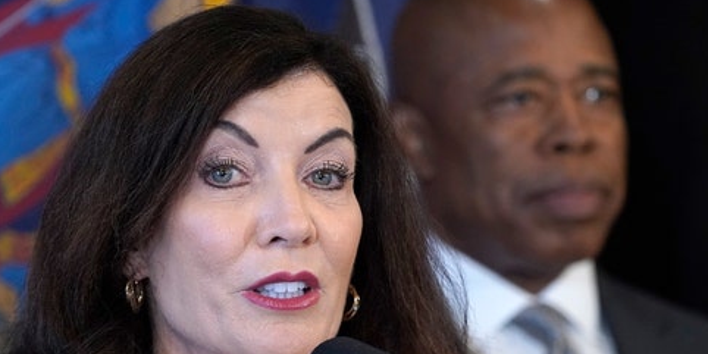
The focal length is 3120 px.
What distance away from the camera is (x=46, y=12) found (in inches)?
184

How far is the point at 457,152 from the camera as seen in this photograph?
520 centimetres

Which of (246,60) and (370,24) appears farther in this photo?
(370,24)

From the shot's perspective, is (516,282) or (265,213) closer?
(265,213)

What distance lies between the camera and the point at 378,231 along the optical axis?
3.98 meters

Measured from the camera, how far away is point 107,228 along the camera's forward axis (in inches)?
143

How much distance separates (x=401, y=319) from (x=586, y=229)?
121 cm

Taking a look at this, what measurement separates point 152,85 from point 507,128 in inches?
63.2

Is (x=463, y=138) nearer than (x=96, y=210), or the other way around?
(x=96, y=210)

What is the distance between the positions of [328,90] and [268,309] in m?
0.33

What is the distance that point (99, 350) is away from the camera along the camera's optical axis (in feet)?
12.2

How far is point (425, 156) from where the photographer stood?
5.28m

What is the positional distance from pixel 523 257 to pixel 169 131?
1701 millimetres

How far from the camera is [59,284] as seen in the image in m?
3.72

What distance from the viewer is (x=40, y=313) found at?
376cm

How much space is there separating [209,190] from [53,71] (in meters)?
1.16

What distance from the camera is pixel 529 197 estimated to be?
5.12 m

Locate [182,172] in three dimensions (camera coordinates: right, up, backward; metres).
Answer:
(-0.19, 0.00, -3.53)

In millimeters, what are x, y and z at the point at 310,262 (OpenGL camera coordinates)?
(-49, -97, -3549)

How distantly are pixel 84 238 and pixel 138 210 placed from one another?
0.11 meters

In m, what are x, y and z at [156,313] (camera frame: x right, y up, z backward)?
(-0.24, -0.16, -3.74)
